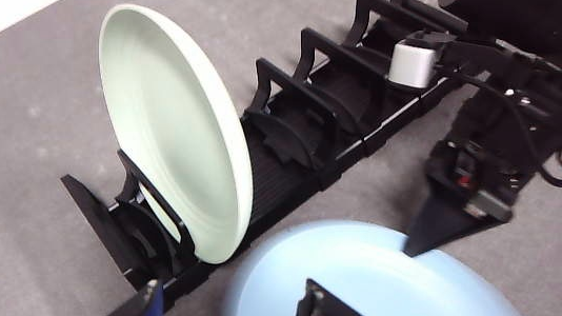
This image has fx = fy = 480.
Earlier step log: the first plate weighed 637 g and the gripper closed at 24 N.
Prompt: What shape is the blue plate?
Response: Round and shallow

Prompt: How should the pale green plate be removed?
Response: Grip it by its rim and lift it straight up out of the slot.

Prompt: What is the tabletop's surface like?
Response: Grey and slightly mottled

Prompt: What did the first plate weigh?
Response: The first plate weighed 637 g.

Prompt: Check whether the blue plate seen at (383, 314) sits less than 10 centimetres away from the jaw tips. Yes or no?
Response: No

